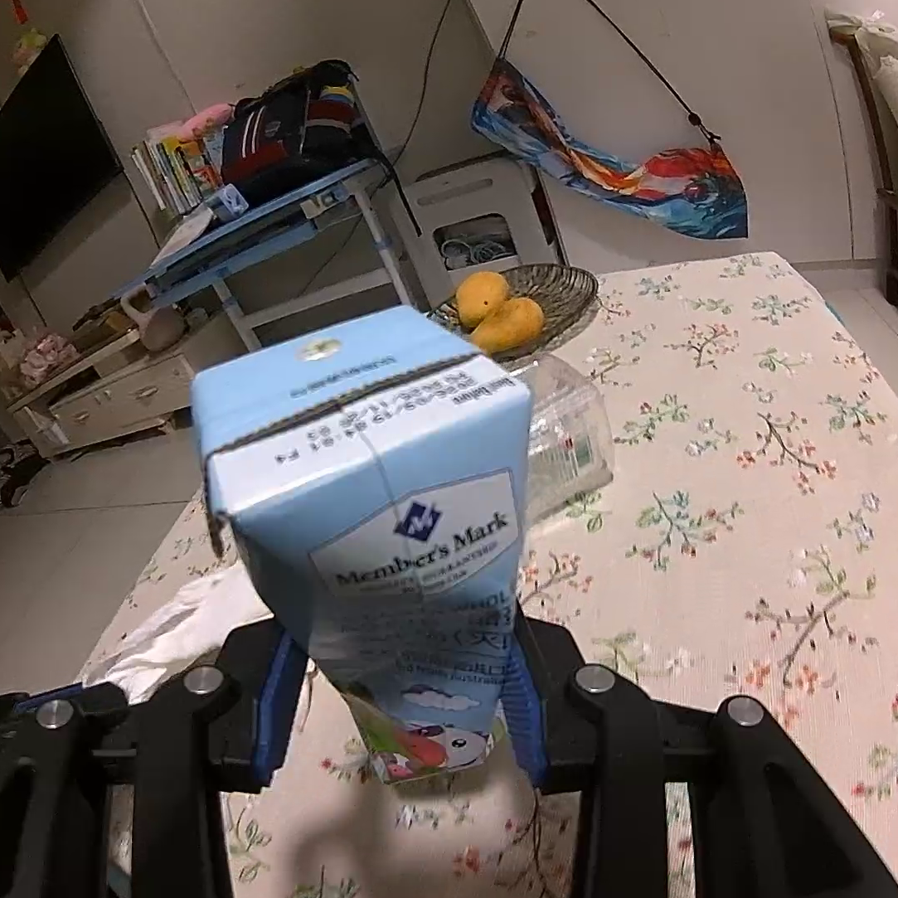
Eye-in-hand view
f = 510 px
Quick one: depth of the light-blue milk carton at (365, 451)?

62 mm

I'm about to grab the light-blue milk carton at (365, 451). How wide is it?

40 mm

